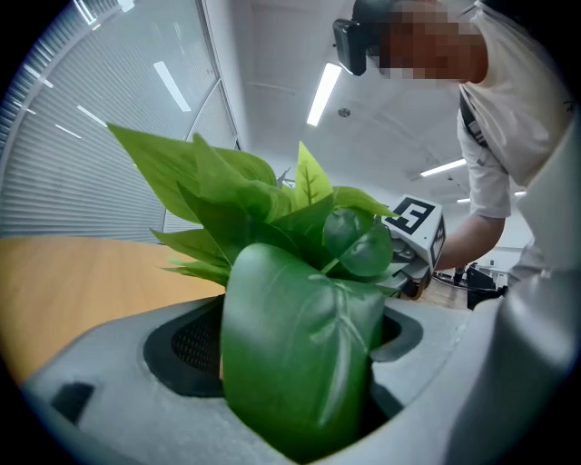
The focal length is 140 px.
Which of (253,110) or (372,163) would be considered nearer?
(253,110)

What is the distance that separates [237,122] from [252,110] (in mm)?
800

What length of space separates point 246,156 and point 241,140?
9.414 feet

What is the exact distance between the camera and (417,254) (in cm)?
12.7

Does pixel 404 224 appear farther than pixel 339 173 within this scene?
No

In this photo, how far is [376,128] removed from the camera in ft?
6.791

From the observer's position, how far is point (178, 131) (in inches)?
30.50

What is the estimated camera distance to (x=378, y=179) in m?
3.335

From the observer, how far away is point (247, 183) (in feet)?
0.355

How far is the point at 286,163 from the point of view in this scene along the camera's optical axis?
320.0 cm

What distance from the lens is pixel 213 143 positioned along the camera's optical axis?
4.579ft

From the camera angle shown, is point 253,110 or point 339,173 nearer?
point 253,110

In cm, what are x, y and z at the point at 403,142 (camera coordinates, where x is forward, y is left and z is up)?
(207.9, -231.5, 181.9)

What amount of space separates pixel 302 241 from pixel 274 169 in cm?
342.9

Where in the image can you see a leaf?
(299, 345)

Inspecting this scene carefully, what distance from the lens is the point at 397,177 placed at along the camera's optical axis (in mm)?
3056

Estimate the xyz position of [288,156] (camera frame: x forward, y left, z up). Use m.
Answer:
(3.201, 0.087, 1.838)

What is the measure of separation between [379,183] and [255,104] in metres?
3.619
